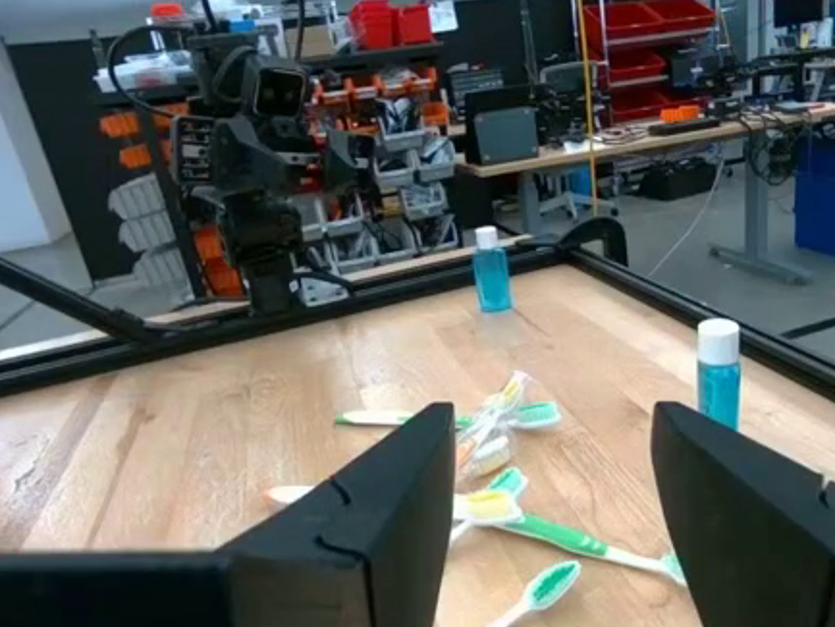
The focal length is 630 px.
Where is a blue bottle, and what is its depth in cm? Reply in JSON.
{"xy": [486, 257], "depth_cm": 66.7}
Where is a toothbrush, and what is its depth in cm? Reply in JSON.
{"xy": [552, 583], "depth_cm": 29.2}
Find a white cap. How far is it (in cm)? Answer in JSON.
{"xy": [718, 328], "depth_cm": 35.8}
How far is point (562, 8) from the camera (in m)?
5.08
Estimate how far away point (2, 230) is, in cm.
464.4
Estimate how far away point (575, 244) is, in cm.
81.5
